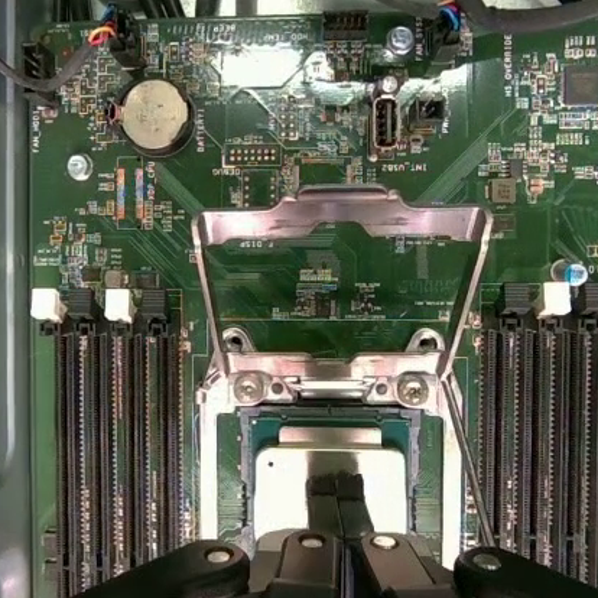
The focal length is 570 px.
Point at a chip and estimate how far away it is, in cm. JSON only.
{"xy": [582, 78], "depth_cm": 16.0}
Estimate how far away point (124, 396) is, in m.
0.17
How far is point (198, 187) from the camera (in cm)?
16.8
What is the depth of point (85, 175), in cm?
17.0
